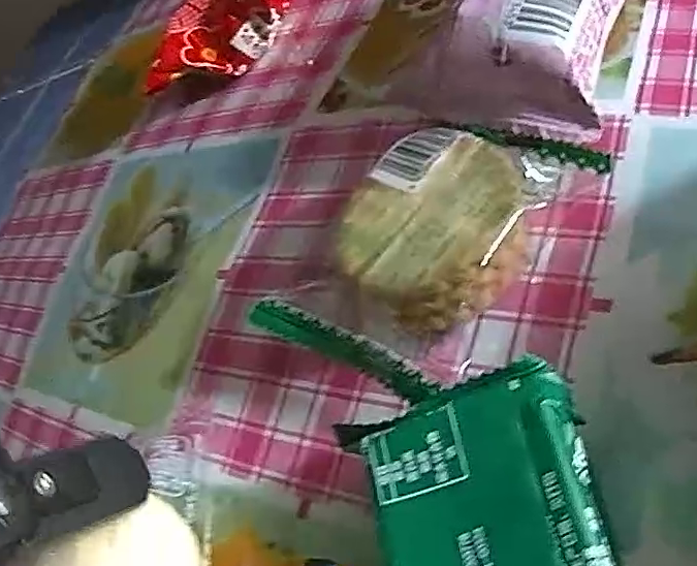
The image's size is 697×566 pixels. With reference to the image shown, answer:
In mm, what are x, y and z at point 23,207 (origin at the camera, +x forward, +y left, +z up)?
(360, 206, 55)

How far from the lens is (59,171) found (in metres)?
0.351

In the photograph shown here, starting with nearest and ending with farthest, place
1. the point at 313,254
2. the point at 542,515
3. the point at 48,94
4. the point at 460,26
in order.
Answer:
1. the point at 542,515
2. the point at 460,26
3. the point at 313,254
4. the point at 48,94

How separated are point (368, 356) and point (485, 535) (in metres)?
0.063

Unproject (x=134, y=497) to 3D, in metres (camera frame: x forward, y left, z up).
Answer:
(0.143, 0.054, -0.048)

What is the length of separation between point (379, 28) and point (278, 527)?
194 mm

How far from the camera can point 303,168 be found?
22.4 centimetres

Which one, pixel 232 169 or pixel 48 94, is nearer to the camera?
pixel 232 169

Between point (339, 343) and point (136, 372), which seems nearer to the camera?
point (339, 343)

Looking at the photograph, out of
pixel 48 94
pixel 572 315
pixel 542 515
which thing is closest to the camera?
pixel 542 515

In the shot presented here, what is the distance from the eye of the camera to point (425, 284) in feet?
0.471

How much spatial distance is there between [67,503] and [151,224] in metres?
0.155

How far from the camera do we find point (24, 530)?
9.9 cm

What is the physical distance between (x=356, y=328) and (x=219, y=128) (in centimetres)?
14.8

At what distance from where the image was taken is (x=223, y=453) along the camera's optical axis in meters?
0.180

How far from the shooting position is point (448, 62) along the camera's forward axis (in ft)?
0.557

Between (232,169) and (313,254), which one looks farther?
(232,169)

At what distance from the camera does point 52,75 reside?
48.1cm

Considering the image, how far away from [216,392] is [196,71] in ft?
0.498

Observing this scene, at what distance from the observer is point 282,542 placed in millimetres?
155

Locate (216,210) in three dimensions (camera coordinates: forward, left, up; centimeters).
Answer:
(23.9, 5.1, 2.8)

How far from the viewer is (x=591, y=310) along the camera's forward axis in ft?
0.467

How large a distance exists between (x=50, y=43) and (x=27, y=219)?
0.312 meters
